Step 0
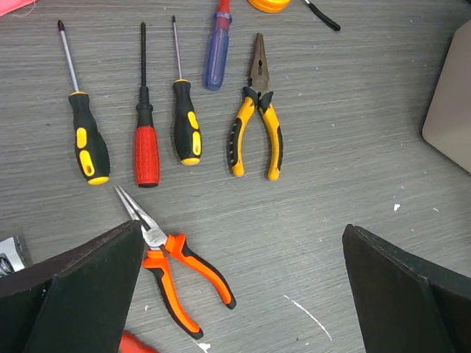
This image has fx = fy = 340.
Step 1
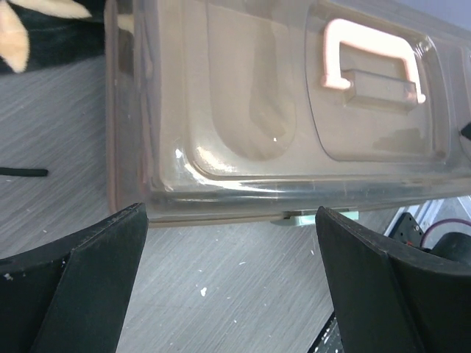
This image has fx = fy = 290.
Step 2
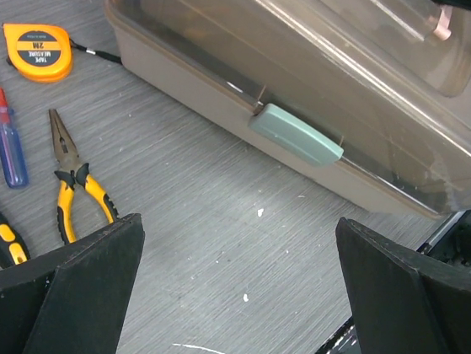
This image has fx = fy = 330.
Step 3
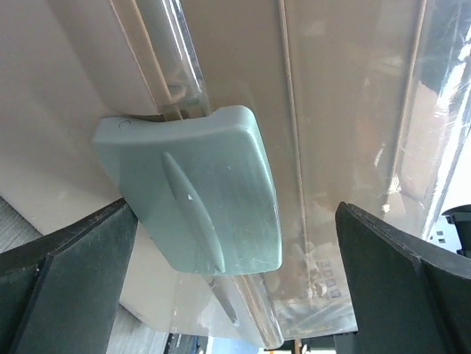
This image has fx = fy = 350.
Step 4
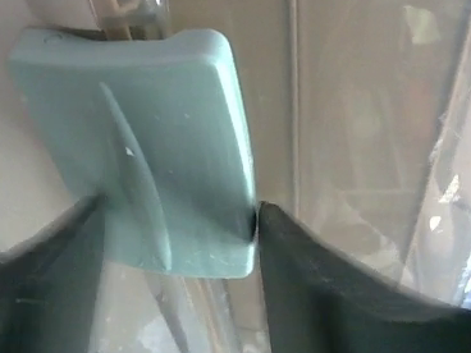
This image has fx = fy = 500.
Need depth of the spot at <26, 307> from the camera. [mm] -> 72 mm
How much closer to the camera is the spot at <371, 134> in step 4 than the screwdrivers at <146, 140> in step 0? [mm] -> 182 mm
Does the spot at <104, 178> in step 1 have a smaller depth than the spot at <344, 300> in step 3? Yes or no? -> no
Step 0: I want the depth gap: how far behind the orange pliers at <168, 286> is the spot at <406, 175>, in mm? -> 122 mm
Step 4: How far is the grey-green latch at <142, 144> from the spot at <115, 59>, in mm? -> 22 mm
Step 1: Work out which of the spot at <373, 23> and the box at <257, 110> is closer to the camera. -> the box at <257, 110>
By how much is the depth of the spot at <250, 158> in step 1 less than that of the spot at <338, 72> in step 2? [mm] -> 67 mm
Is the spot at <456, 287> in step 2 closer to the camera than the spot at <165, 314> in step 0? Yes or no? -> yes
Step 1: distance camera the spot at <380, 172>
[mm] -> 232 mm
